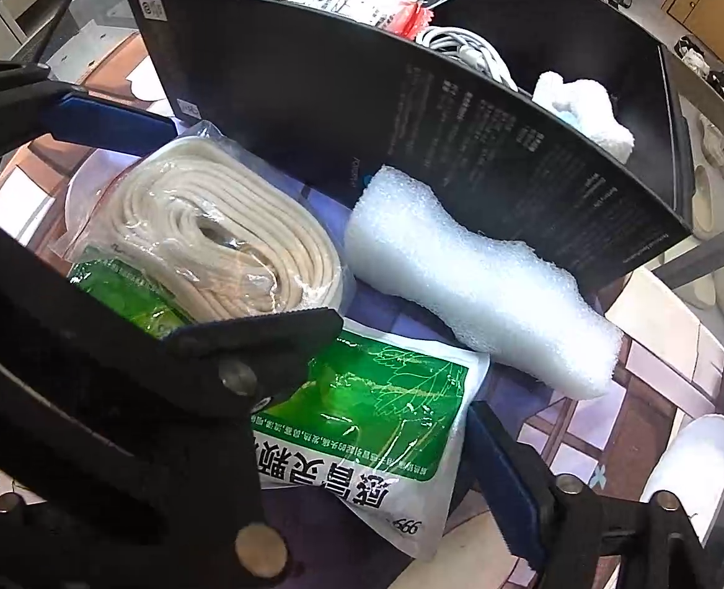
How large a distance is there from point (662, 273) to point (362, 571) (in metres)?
0.186

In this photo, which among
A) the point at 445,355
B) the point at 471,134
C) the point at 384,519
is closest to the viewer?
the point at 471,134

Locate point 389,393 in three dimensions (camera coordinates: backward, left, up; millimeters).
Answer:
(-114, -9, -30)

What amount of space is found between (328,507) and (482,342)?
0.072 metres

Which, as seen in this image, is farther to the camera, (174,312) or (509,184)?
(174,312)

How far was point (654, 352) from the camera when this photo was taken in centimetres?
13.2

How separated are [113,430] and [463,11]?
0.205m

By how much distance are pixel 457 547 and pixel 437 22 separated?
0.230 m

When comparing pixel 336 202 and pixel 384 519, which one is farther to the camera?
pixel 336 202

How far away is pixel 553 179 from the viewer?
0.250ft

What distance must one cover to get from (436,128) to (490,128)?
1.4cm

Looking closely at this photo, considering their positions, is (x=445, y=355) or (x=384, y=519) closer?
(x=384, y=519)

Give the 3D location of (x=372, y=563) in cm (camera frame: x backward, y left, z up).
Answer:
(-10.6, -0.5, -9.1)

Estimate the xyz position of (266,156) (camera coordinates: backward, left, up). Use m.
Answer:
(-0.137, 0.036, 0.053)

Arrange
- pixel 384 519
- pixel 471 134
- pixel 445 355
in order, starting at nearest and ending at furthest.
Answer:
pixel 471 134 → pixel 384 519 → pixel 445 355

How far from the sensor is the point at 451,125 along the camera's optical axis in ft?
0.264

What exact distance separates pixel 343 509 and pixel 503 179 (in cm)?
10.9

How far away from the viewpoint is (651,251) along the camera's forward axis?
0.072 m

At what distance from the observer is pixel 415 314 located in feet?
0.425

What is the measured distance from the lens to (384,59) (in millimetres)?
74

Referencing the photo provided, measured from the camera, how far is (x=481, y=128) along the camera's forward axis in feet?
0.252

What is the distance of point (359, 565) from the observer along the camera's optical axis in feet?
0.347

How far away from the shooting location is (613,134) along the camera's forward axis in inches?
3.06
